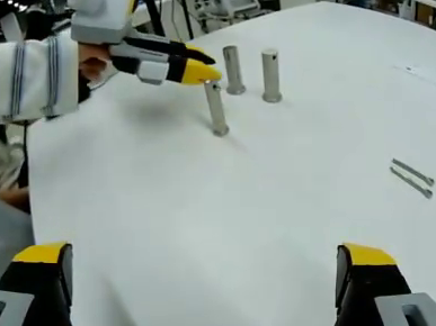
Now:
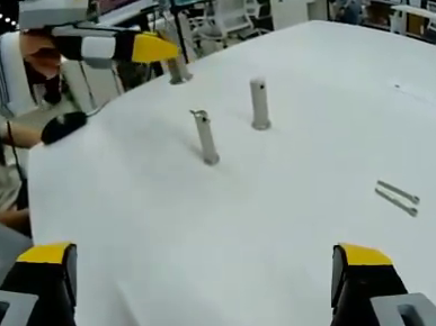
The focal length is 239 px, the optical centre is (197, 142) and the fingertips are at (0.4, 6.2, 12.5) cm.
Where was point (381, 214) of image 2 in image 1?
[395, 194]
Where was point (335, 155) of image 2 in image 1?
[347, 131]
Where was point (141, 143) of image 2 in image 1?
[147, 115]
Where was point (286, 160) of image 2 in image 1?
[298, 133]
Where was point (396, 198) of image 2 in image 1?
[410, 178]
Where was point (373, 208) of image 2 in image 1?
[387, 188]
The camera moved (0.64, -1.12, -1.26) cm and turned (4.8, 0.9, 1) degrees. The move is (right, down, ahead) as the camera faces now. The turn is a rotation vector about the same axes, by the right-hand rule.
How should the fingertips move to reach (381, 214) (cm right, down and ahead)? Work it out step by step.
Match in image 1: (395, 194)
Lens distortion: too large to triangulate
Depth by eye ~ 16.0 cm
Right of the camera ~ 16.5 cm
Down from the camera ~ 6.5 cm
From the fingertips = (right, down, depth) - fingertips = (16.5, 6.5, 16.0) - (0.4, 6.2, 12.5) = (16.1, 0.3, 3.5) cm
Is that point where the fingertips would close? no
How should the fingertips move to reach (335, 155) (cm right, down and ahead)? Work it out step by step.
Match in image 1: (347, 131)
Lens distortion: too large to triangulate
Depth by eye ~ 23.6 cm
Right of the camera ~ 15.4 cm
Down from the camera ~ 1.5 cm
From the fingertips = (right, down, depth) - fingertips = (15.4, 1.5, 23.6) - (0.4, 6.2, 12.5) = (15.0, -4.7, 11.1) cm
Is that point where the fingertips would close? no
